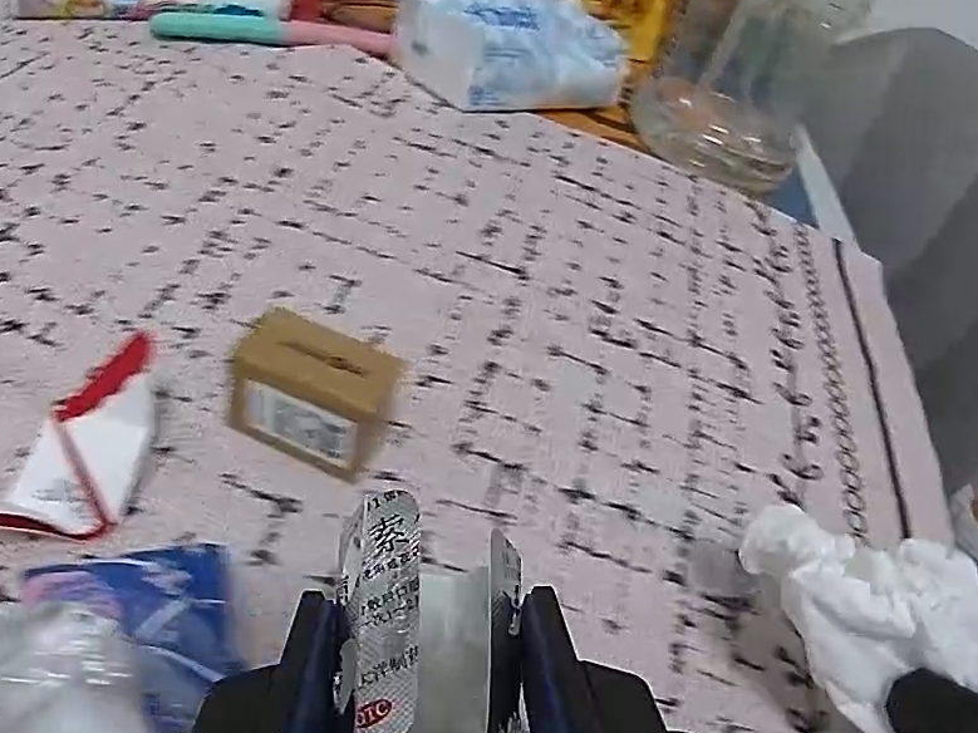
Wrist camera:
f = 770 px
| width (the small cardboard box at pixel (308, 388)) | 5 cm |
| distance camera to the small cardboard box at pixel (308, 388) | 21 cm |
